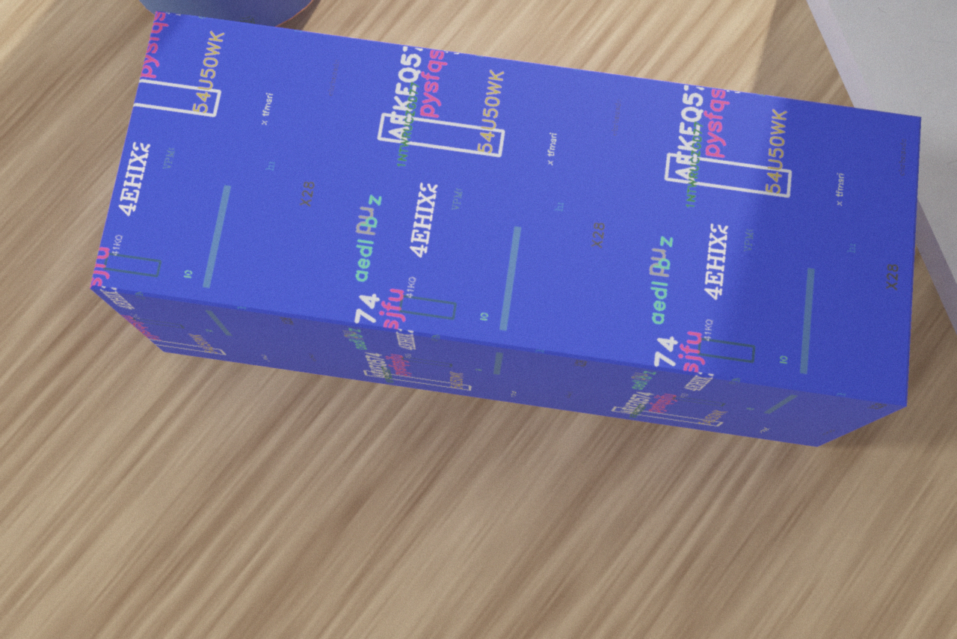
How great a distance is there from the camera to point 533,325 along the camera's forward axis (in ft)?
0.907

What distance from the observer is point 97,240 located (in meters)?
0.357

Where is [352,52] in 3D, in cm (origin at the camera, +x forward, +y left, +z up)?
(29.4, 3.3, 7.0)

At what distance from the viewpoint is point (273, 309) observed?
0.277 metres

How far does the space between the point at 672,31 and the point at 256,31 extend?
0.149 meters

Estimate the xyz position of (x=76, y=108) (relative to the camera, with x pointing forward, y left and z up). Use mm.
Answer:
(368, 131, 69)

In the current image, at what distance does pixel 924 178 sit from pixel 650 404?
11.9cm

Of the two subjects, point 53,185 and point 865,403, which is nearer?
point 865,403

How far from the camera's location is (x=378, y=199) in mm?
284

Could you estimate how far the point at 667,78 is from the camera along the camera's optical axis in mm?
373

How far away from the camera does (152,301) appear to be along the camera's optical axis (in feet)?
0.927

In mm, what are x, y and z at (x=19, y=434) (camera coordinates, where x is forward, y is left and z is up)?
(341, 139, -35)

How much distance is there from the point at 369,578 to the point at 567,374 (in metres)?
0.091

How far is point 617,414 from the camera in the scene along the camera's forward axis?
13.35 inches

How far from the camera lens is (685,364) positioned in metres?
0.275

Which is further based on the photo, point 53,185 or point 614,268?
point 53,185

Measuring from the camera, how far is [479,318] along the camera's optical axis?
27.7 cm

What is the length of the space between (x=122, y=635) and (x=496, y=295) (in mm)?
153

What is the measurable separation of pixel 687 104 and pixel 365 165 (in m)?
0.084

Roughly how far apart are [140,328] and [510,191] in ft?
0.373

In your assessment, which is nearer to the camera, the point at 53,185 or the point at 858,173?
the point at 858,173
